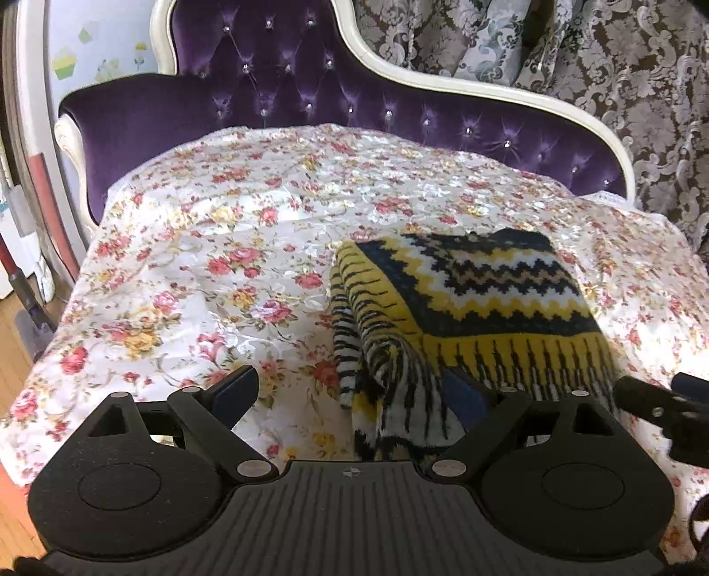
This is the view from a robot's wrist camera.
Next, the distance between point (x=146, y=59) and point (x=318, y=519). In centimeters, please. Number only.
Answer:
90.5
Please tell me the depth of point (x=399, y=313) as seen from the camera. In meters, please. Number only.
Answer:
0.203
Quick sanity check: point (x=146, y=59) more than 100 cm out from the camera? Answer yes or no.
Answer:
No
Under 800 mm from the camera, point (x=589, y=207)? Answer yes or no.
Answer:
Yes
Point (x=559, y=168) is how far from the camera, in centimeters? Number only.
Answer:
60.2
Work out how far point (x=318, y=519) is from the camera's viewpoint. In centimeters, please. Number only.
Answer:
4.7
